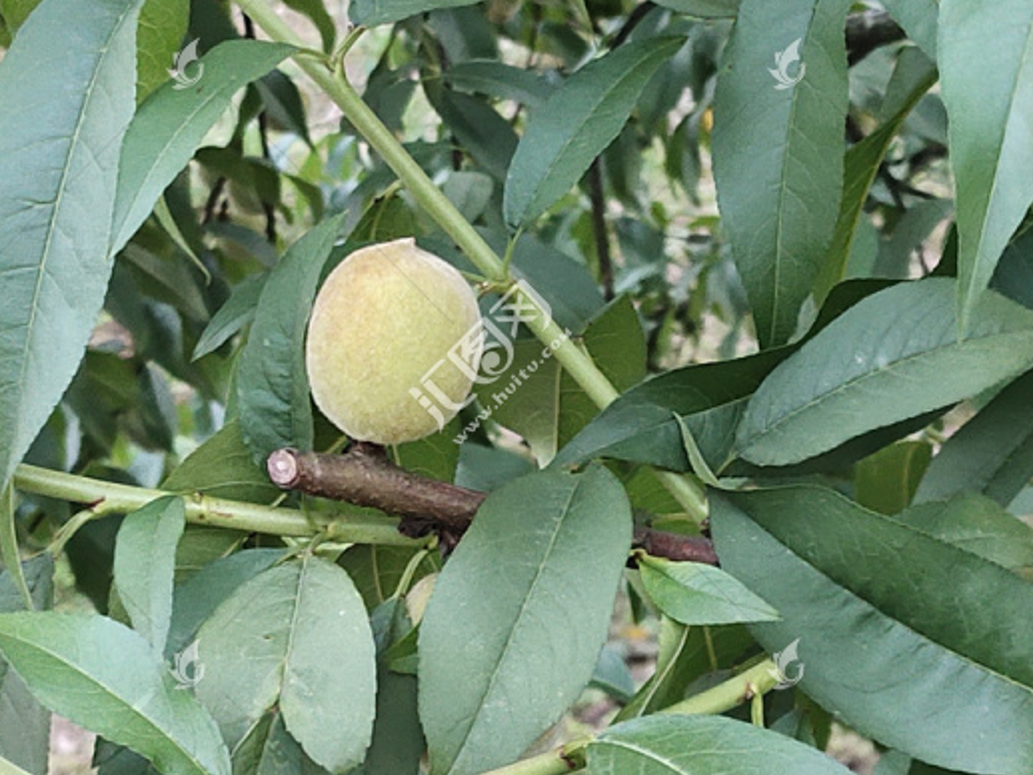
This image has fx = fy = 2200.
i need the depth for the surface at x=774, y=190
477 mm
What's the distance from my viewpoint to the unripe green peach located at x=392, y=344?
486 mm
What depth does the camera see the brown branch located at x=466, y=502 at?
478 mm
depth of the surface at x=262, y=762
478 mm
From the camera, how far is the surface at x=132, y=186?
429 mm
